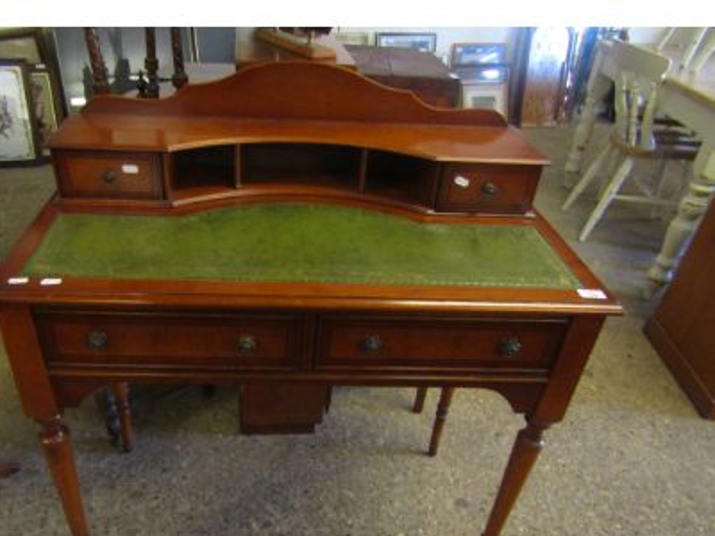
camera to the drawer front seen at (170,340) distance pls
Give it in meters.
1.335 meters

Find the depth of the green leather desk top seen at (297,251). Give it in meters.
1.396 meters

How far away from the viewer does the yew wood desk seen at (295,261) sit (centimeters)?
136.3 centimeters

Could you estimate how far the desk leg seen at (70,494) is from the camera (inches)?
60.3 inches

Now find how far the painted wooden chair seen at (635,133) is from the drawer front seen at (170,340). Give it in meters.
2.594 meters

